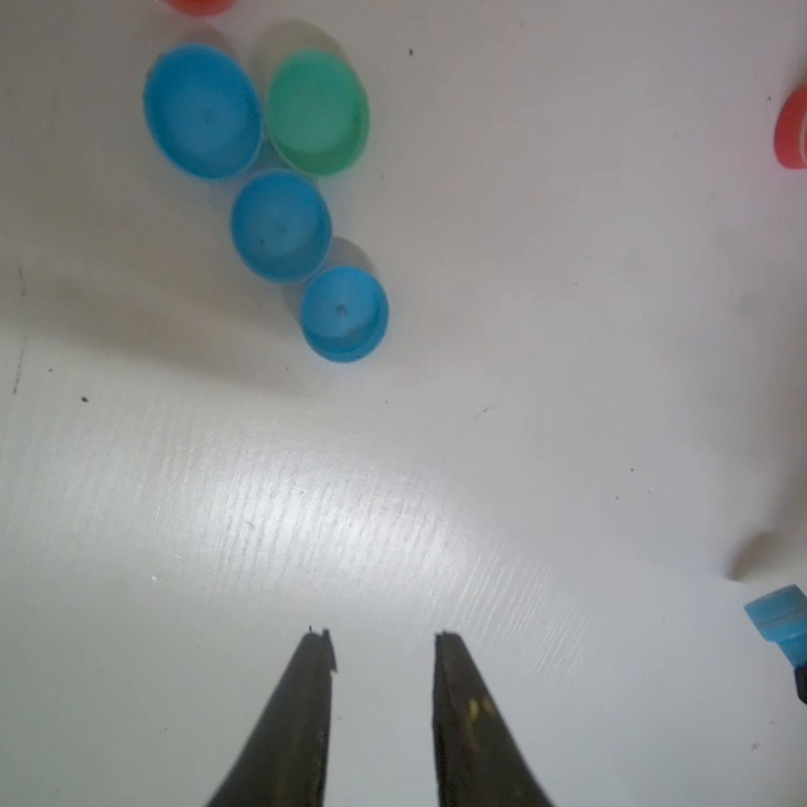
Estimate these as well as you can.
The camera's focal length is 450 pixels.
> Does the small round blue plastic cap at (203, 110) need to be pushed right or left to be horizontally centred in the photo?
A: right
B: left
A
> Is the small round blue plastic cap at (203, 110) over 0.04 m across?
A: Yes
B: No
B
